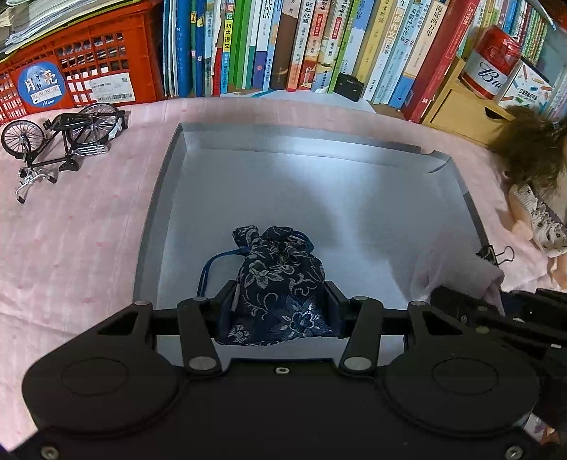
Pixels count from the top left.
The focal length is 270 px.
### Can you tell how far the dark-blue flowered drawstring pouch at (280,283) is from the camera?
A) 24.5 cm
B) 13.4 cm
B) 13.4 cm

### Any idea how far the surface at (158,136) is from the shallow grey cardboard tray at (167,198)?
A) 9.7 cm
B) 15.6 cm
A) 9.7 cm

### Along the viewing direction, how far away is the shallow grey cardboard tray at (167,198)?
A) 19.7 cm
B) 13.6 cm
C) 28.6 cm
A) 19.7 cm

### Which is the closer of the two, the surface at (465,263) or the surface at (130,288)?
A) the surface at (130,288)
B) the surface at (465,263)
B) the surface at (465,263)

